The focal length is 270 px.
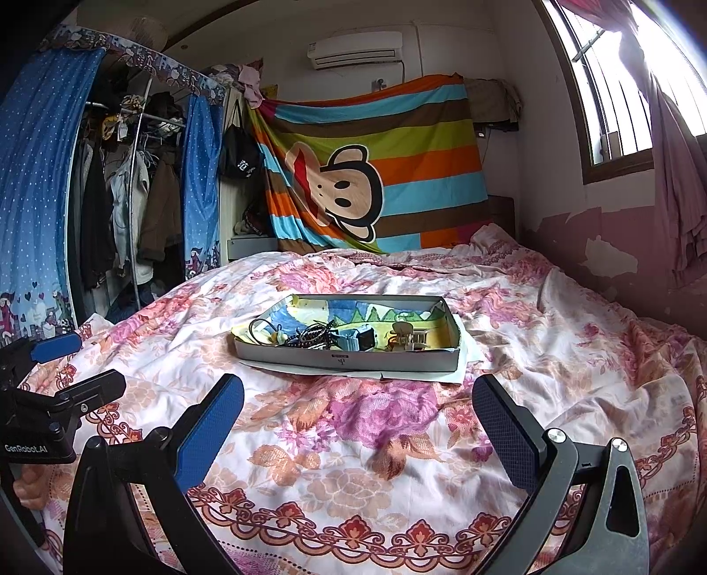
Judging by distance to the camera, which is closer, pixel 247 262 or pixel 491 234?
pixel 247 262

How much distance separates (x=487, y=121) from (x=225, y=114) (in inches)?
71.20

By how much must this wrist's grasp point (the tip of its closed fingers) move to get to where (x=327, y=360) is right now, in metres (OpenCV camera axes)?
(-0.040, 0.051, 0.248)

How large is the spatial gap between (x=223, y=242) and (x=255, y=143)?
2.210 feet

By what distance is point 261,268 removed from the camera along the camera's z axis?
2.554 feet

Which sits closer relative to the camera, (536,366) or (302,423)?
(302,423)

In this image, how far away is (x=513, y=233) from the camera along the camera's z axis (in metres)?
1.683

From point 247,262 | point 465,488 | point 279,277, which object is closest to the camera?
point 465,488

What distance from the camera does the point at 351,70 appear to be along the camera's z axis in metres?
1.727

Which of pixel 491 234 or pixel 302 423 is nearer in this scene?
pixel 302 423

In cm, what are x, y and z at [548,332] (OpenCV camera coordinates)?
(42.4, 7.4, 48.5)

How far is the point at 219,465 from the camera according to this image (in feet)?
0.617

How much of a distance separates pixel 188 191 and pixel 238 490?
1399 millimetres

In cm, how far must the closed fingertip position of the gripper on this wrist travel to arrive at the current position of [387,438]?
16.0

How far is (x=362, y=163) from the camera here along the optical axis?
164.4cm

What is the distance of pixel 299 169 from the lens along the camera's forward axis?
1640 mm

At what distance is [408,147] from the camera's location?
1.611 m

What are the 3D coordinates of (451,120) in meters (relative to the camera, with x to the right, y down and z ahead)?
(0.681, -1.260, 1.536)

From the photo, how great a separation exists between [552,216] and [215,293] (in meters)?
1.645

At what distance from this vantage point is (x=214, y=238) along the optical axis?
4.551 ft

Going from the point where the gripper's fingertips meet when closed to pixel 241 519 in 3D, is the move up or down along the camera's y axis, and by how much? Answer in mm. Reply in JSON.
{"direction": "down", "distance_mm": 122}

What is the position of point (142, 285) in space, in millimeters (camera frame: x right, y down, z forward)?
(-1062, -63, 1051)

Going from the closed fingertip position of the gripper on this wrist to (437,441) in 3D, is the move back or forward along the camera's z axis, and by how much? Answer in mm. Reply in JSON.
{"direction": "forward", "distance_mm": 99}

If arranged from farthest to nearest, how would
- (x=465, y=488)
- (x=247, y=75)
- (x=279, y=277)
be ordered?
(x=247, y=75) > (x=279, y=277) > (x=465, y=488)

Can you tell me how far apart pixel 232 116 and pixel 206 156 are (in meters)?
0.469

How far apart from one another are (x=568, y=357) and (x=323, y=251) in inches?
50.13

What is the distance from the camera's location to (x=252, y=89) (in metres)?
1.431
